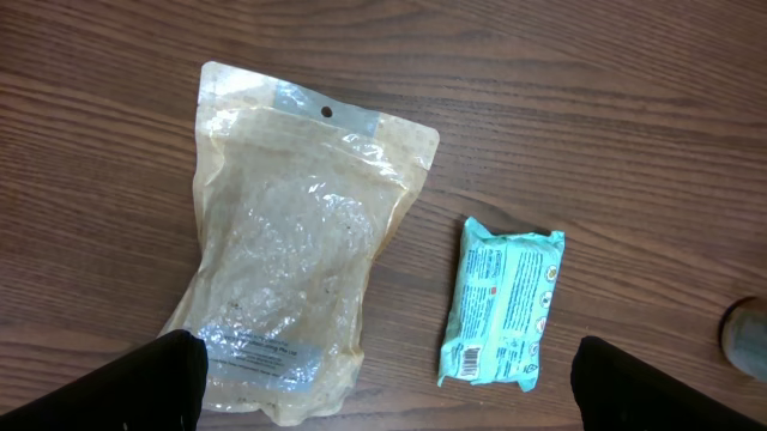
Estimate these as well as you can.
<question>If the picture were mirrored vertically, on which side of the teal packet at 509,262 would the bottle at 744,321 show up, left or right?</question>
<answer>Right</answer>
<question>To extend this photo's scene beyond the gripper, continuing away from the teal packet at 509,262, should I add canvas on the right or left edge?</question>
<answer>Left</answer>
<question>Pushing the bottle at 744,321 from its right side in the image, would it travel toward the edge or the middle of the photo?</question>
<answer>The middle</answer>
